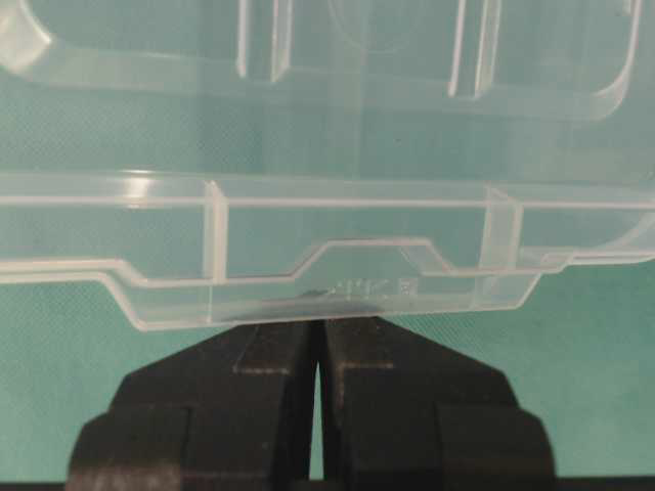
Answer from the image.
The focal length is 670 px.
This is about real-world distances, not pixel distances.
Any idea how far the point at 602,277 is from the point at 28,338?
About 7.9 inches apart.
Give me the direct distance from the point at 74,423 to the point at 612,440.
Approximately 7.9 inches.
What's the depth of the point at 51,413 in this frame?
I'd say 8.9 inches.
